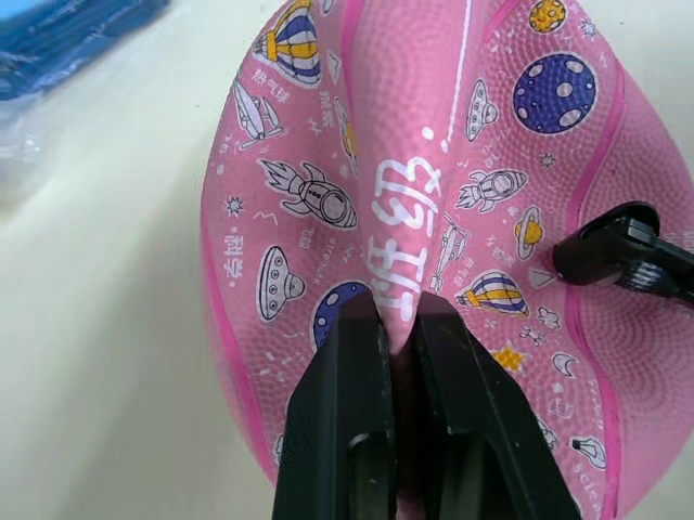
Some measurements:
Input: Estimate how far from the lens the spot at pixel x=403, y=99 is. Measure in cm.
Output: around 7.0 cm
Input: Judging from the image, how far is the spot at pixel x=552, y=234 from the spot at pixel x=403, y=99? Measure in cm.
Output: around 10.7 cm
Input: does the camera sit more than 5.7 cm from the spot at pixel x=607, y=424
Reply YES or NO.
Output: YES
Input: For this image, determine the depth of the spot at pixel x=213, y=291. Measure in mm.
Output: around 122 mm
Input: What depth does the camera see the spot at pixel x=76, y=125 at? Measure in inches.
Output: around 11.9 in
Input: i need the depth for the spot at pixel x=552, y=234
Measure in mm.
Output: around 153 mm
